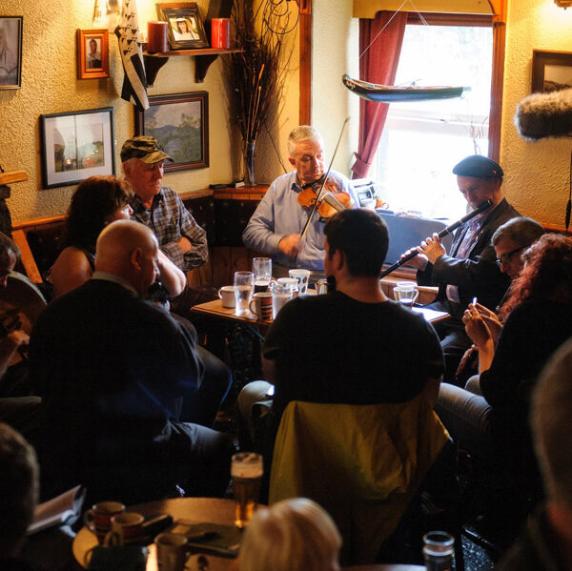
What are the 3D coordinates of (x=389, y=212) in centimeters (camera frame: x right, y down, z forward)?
(62, -44, 509)

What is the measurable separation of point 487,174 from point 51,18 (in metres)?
2.30

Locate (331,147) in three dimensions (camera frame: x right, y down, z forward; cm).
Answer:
(29, -88, 542)

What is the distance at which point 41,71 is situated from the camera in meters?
4.29

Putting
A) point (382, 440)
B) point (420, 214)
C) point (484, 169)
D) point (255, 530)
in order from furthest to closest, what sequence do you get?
point (420, 214) > point (484, 169) > point (382, 440) > point (255, 530)

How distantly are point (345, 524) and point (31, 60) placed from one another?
2.95m

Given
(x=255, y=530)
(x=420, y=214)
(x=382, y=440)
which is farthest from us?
(x=420, y=214)

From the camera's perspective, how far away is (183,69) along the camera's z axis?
514cm

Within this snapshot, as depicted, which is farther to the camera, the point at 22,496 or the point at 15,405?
the point at 15,405

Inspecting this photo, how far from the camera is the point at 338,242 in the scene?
2461 mm

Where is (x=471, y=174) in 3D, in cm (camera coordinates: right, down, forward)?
(90, -54, 415)

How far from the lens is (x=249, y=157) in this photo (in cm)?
547

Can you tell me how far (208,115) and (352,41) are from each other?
1017 millimetres

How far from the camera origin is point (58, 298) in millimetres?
2514

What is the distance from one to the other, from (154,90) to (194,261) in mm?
1112

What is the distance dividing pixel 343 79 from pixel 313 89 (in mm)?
527

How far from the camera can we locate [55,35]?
14.2ft

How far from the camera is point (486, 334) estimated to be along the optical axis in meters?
3.21

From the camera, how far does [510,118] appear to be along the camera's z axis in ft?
15.0

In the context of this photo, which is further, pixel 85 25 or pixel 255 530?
pixel 85 25

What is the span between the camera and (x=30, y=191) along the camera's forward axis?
4328 millimetres

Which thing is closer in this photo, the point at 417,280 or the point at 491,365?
the point at 491,365

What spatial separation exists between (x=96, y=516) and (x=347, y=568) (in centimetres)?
56
